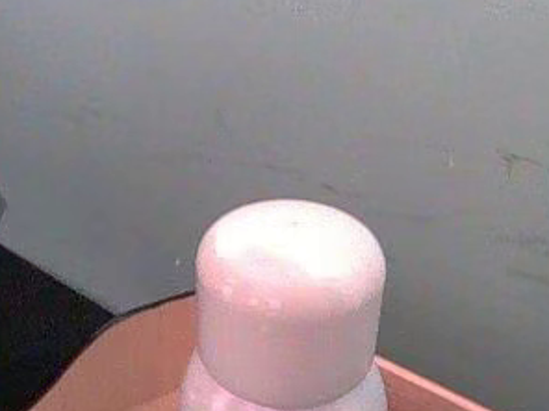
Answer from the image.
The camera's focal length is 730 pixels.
Operator: depth from camera for the spot at pixel <102, 89>
[mm]
Robot: 629
Operator: How far into the scene is the spot at pixel <334, 13>, counting from the camera, in mm?
Robot: 442
Operator: Guess how far the spot at pixel <477, 224> is from the lens. [mm]
Robot: 403
Operator: Quick one: depth of the spot at pixel <509, 65>, in mm?
Robot: 374
